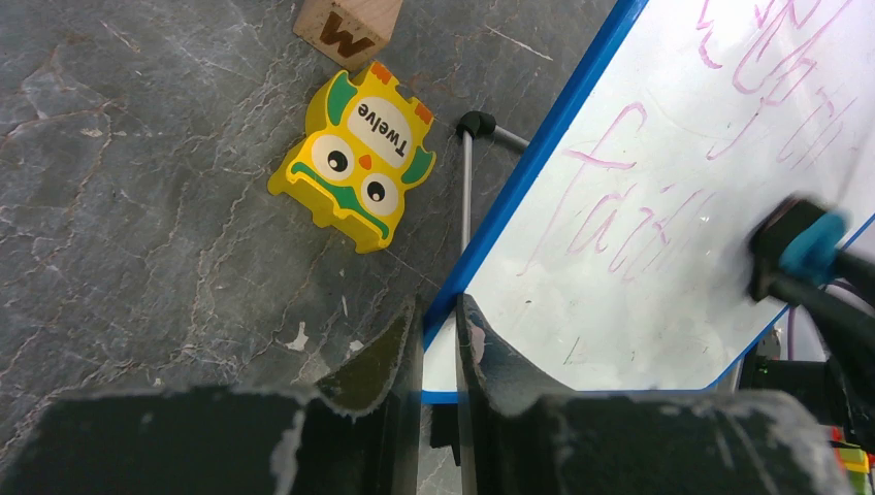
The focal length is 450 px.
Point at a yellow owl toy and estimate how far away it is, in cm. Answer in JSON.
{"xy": [351, 169], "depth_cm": 16.8}
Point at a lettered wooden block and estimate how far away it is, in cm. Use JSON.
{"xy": [348, 26], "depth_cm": 17.0}
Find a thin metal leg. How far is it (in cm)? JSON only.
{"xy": [499, 133], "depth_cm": 25.7}
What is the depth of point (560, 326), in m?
0.18
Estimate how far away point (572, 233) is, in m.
0.15
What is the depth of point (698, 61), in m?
0.14
